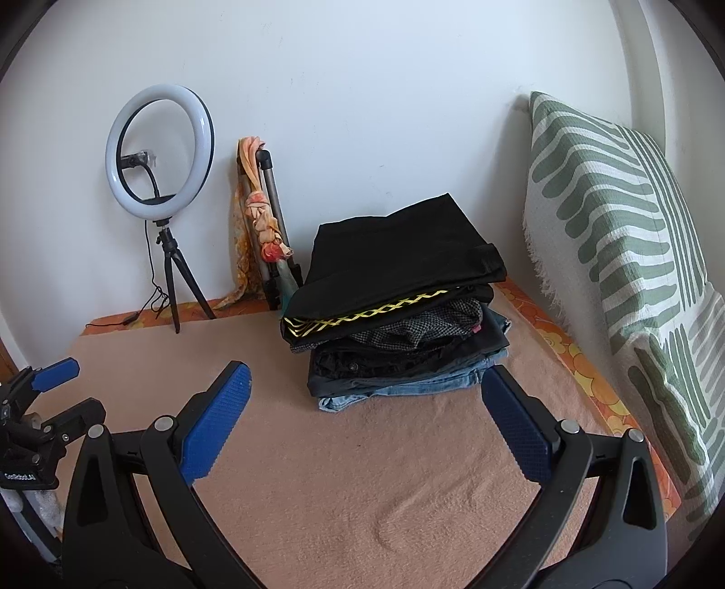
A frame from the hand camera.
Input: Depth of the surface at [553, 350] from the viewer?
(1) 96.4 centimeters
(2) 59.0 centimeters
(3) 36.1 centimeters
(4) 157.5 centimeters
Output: (3) 36.1 centimeters
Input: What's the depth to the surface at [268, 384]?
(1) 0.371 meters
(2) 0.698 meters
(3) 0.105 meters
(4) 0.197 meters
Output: (1) 0.371 meters
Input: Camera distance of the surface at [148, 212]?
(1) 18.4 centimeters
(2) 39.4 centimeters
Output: (2) 39.4 centimeters
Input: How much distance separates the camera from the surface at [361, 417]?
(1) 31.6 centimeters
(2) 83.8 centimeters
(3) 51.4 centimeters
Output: (1) 31.6 centimeters
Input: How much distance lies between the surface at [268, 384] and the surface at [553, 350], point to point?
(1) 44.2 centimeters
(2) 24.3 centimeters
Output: (1) 44.2 centimeters
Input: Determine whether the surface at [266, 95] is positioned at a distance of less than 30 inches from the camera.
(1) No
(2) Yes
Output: (2) Yes
